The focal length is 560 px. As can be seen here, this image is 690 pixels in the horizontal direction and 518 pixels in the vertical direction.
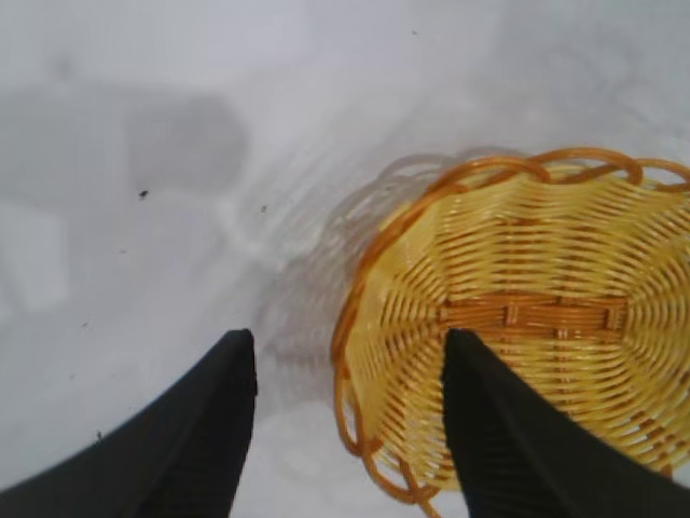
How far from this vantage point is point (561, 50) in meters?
0.200

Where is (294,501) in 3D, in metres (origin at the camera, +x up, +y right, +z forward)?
(-0.100, -0.022, 0.218)

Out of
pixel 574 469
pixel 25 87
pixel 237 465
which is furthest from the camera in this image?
pixel 25 87

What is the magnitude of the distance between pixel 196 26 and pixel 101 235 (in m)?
0.075

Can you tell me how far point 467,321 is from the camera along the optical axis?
193mm

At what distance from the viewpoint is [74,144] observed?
0.591 feet

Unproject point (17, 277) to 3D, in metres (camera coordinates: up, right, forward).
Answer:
(-0.011, -0.109, 0.183)

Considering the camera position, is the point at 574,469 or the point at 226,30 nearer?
the point at 574,469

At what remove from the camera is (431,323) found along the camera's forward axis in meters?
0.190

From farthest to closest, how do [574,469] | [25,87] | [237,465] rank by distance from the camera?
[25,87], [237,465], [574,469]

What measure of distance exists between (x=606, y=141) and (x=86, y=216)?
184 mm

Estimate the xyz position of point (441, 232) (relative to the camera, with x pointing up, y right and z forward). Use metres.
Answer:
(0.004, 0.029, 0.179)

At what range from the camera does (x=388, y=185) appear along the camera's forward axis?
19.7 cm

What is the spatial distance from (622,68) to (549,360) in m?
0.109

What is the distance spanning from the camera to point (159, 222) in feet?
0.613

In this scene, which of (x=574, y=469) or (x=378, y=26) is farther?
(x=378, y=26)

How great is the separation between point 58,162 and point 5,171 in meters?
0.016

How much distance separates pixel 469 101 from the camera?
198mm

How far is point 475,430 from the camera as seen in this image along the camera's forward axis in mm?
102

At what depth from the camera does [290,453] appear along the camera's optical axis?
21.3 cm

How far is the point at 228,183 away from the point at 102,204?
1.60 inches

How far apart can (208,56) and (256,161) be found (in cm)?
3.6

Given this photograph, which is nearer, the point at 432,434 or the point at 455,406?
the point at 455,406
